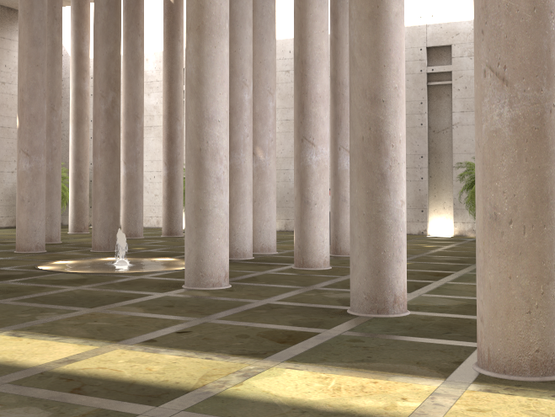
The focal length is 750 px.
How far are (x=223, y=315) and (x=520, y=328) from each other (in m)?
4.58

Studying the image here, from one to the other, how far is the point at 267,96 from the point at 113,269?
6.92 meters

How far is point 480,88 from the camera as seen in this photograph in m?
7.20

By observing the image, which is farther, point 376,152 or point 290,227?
point 290,227

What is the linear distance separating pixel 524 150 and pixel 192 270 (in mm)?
7554

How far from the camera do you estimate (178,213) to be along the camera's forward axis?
2833 cm

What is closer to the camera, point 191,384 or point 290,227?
point 191,384

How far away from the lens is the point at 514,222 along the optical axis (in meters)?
6.97

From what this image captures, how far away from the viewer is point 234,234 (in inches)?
745

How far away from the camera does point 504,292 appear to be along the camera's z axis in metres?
7.03

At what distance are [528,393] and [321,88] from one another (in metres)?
10.9

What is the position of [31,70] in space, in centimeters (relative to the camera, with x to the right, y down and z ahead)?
(-694, -389, 2073)

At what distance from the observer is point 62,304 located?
37.4 feet

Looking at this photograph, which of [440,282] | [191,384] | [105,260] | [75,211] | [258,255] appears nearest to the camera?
[191,384]

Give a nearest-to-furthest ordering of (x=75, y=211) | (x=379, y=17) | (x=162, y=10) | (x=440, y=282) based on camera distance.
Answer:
(x=379, y=17)
(x=440, y=282)
(x=75, y=211)
(x=162, y=10)

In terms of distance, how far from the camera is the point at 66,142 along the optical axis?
3686cm

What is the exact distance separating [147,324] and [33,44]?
13.7 m

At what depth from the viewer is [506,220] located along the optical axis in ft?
23.0

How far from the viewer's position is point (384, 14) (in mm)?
10292

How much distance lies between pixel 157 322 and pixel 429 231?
824 inches

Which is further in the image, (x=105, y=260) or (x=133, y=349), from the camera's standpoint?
(x=105, y=260)

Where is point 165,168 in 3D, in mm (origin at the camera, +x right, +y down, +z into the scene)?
(-4265, -1508, 28281)

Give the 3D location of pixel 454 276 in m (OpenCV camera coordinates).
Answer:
(3.56, 1.36, 15.23)
